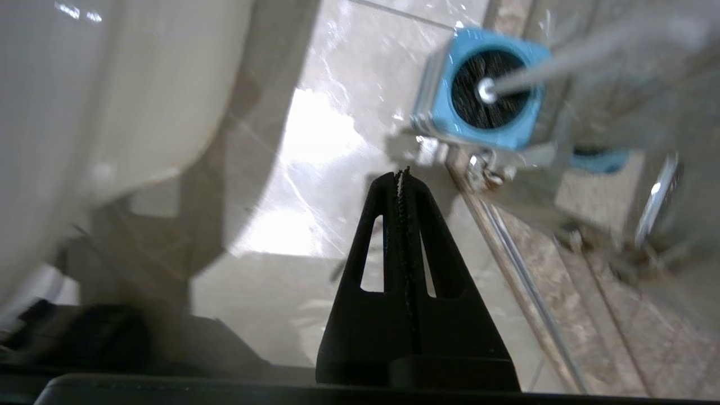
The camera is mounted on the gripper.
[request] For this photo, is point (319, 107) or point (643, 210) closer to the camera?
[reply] point (643, 210)
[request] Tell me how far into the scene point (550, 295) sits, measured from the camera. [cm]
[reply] around 53.8 cm
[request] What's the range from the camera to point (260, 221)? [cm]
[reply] around 54.8 cm
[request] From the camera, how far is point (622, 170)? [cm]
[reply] around 23.8 cm
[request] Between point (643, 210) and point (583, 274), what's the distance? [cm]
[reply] around 38.9 cm
